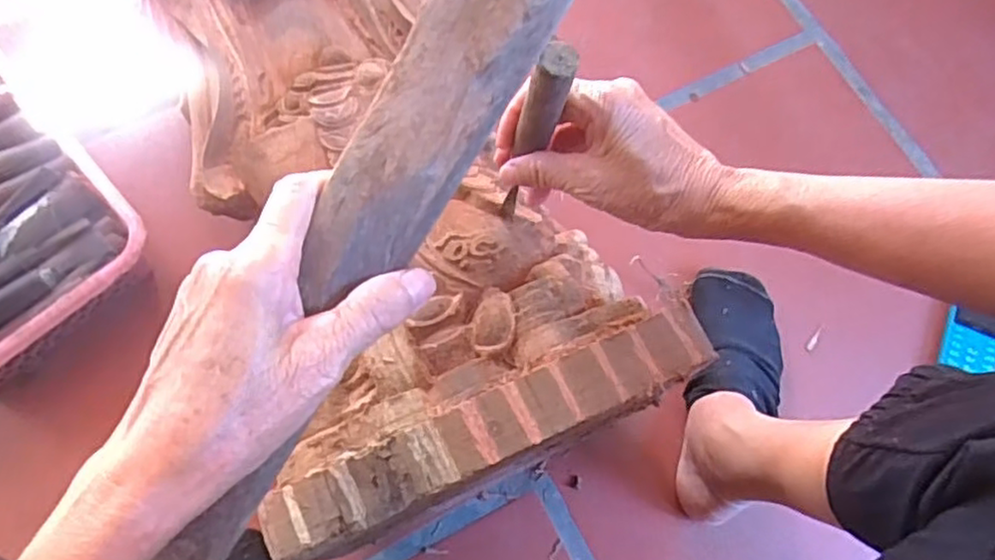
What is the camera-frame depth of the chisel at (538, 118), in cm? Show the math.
Opposite edges: (564, 41), (505, 218)
Real size across the line of sight ≈ 11.1 cm
Size in the image = √((564 - 505)² + (218 - 41)²) = 187 px
Focal length ≈ 680 px
Distance from the camera = focal length · real size / size in the image = 680 · 11.1 / 187 = 40.4 cm
